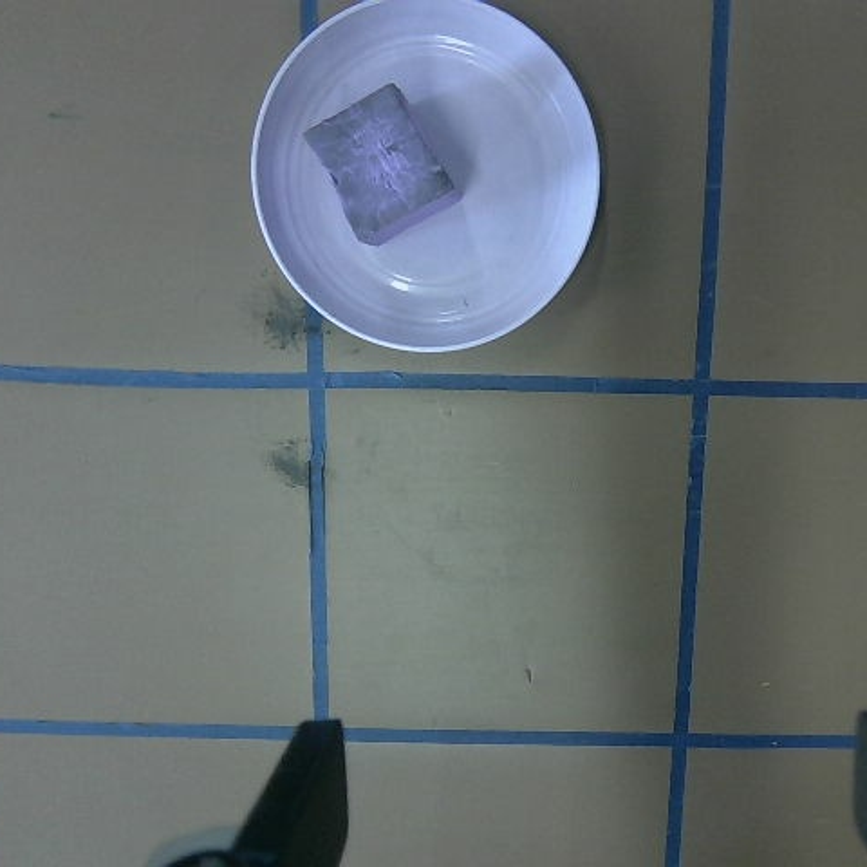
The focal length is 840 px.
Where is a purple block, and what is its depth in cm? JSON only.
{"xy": [389, 179], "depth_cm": 44.3}
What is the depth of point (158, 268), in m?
0.511
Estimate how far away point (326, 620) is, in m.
0.548
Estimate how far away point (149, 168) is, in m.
0.502
